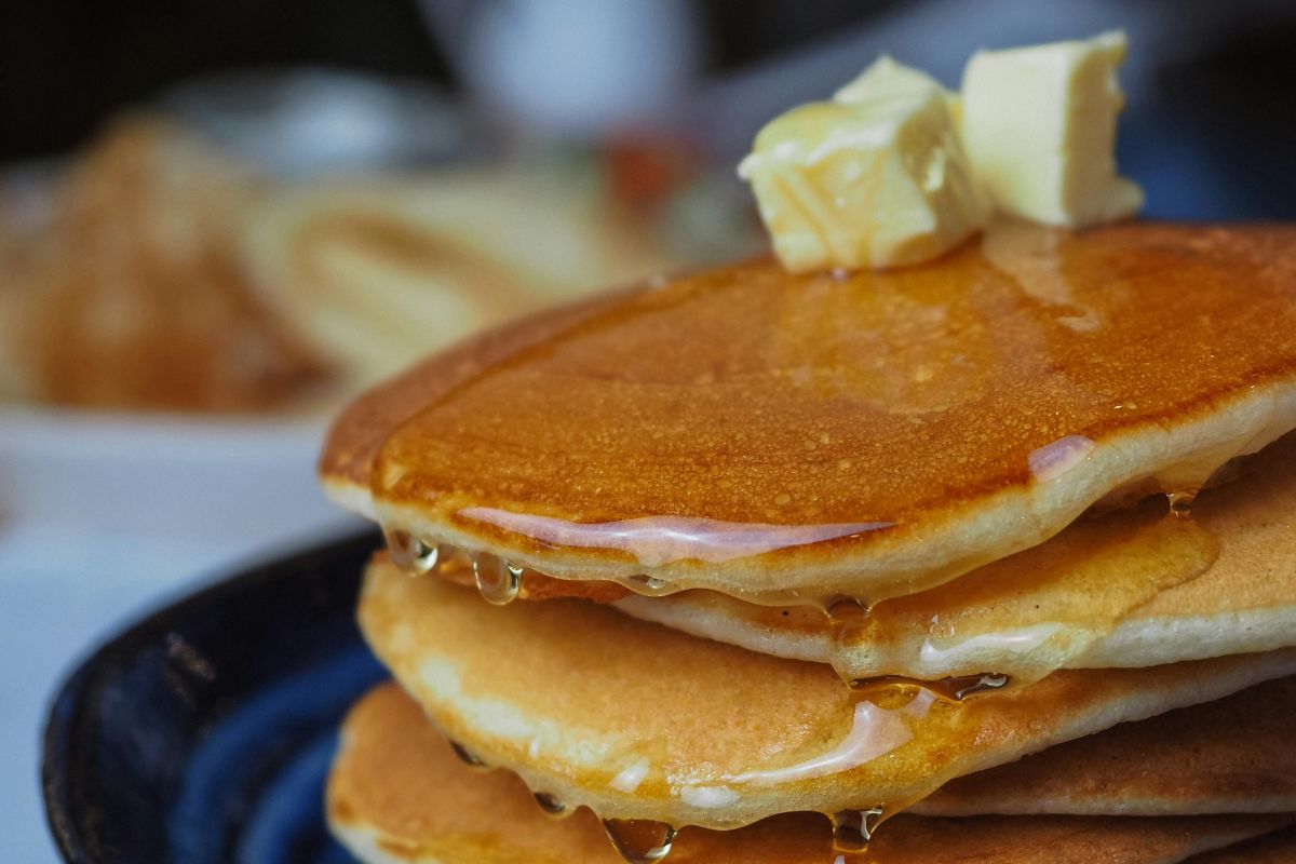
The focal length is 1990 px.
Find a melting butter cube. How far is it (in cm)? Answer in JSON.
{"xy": [866, 175], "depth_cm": 18.6}
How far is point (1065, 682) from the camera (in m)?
0.166
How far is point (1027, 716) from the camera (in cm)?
16.4
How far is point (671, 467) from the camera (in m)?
0.165
